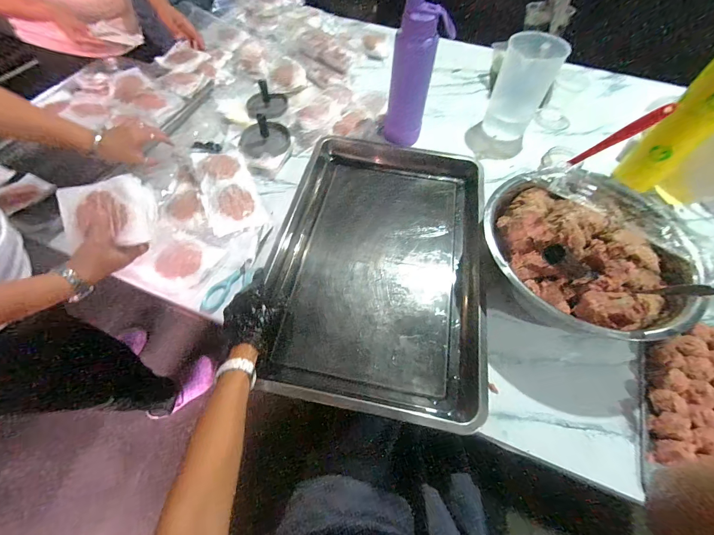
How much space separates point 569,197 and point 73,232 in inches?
33.18

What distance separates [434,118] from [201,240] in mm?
685

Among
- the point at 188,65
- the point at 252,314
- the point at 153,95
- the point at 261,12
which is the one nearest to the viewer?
the point at 252,314

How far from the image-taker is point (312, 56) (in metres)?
0.920

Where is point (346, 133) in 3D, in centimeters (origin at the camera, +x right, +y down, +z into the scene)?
(-2.6, -32.7, 77.4)

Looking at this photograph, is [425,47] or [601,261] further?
[425,47]

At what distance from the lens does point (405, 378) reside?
516mm

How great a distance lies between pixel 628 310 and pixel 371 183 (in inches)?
20.64

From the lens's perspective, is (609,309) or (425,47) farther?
(425,47)

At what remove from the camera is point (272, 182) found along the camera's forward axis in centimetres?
74.2

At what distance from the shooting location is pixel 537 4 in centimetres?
80.0

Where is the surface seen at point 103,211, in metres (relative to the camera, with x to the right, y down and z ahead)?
(-0.398, -0.088, 0.498)

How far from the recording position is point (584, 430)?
1.565 ft

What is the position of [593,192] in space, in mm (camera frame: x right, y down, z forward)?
(439, -140, 590)

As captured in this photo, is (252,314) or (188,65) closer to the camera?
(252,314)

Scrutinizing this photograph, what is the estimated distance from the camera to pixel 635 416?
1.608 ft

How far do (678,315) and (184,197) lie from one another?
0.893m

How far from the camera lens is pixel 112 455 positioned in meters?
1.024

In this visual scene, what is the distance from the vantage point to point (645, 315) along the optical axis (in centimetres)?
48.3

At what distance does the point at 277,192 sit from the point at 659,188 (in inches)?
34.14

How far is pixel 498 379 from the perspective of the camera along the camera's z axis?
0.516m

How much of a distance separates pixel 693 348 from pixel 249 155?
92.3cm

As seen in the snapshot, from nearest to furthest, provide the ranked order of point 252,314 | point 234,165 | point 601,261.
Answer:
1. point 252,314
2. point 601,261
3. point 234,165
